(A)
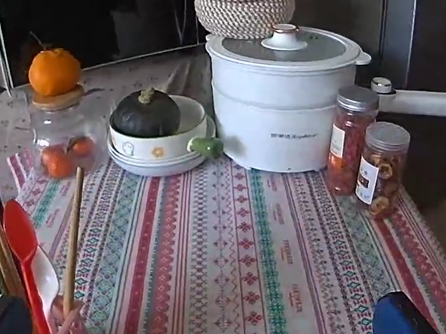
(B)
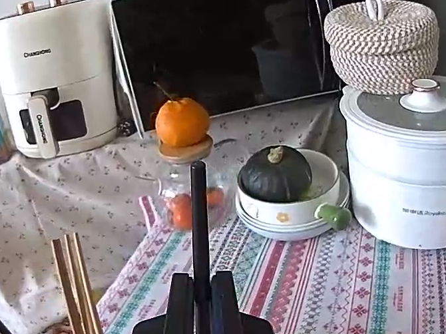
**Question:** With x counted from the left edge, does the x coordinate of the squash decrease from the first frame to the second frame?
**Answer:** No.

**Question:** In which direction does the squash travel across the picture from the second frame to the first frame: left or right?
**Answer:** Left.

